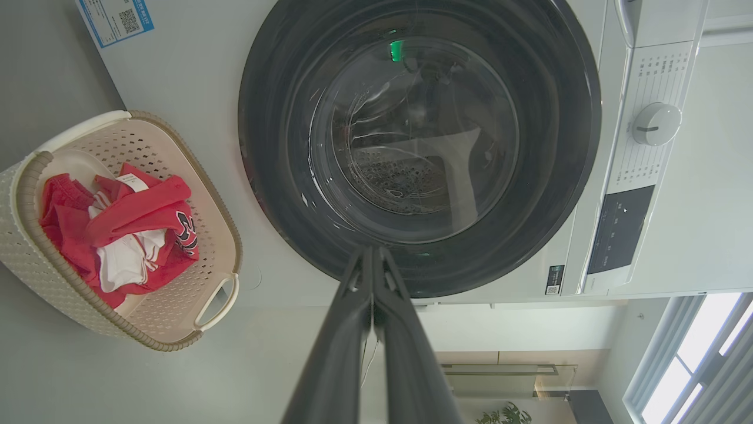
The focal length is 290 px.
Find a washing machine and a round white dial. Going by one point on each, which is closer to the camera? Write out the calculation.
Washing machine: at (445, 130), depth ≈ 43.2 cm
Round white dial: at (660, 116), depth ≈ 39.0 cm
Comparison: 39.0 < 43.2
Closer: round white dial
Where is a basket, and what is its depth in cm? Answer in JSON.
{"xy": [121, 137], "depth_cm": 34.4}
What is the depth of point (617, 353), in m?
2.868
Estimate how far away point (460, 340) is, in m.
3.166
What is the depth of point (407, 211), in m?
0.486
